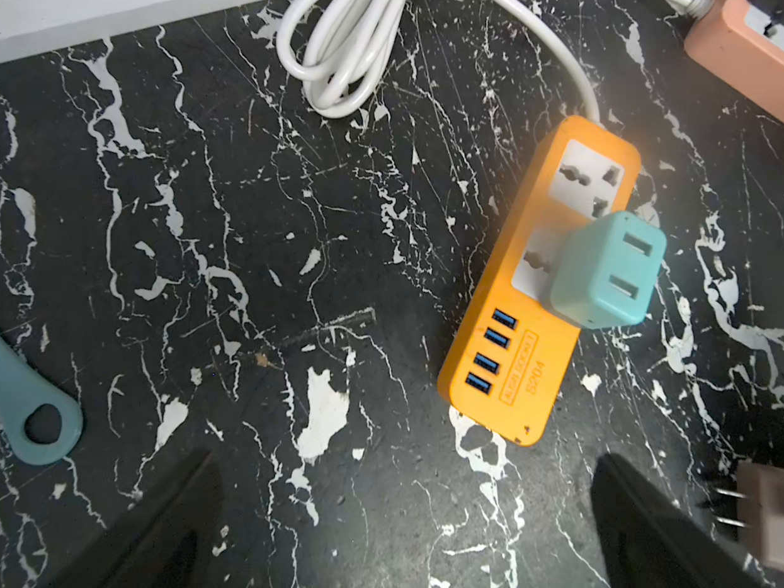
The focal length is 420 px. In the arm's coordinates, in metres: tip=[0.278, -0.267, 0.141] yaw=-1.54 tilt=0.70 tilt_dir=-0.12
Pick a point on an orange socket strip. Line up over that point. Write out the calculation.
Orange socket strip: pixel (514, 344)
Spot straight below the gripper: (380, 401)
Offset right in the image ≈ 0.062 m
Offset up in the image ≈ 0.027 m
Image right, in the arm's axes = (cos(yaw), sin(yaw)) = (cos(-1.54), sin(-1.54)) = (0.031, -1.000)
Image up, in the arm's axes = (-sin(yaw), cos(yaw)) = (1.000, 0.031)
Move = offset right · image right + offset up · image up = 0.062 · (0.031, -1.000) + 0.027 · (1.000, 0.031) = (0.029, -0.061) m
New position = tip + move = (0.278, -0.267) + (0.029, -0.061) = (0.307, -0.328) m
Distance to move = √(0.029² + (-0.061)²) = 0.068 m
Lined up before moving (within 0.02 m)? 0.068 ≥ 0.02, so no
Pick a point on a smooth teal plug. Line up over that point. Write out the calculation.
Smooth teal plug: pixel (611, 257)
Spot straight below the gripper: (380, 401)
Offset right in the image ≈ 0.085 m
Offset up in the image ≈ 0.058 m
Image right, in the arm's axes = (cos(yaw), sin(yaw)) = (cos(-1.54), sin(-1.54)) = (0.031, -1.000)
Image up, in the arm's axes = (-sin(yaw), cos(yaw)) = (1.000, 0.031)
Move = offset right · image right + offset up · image up = 0.085 · (0.031, -1.000) + 0.058 · (1.000, 0.031) = (0.061, -0.083) m
New position = tip + move = (0.278, -0.267) + (0.061, -0.083) = (0.339, -0.350) m
Distance to move = √(0.061² + (-0.083)²) = 0.103 m
Lined up before moving (within 0.02 m)? 0.103 ≥ 0.02, so no
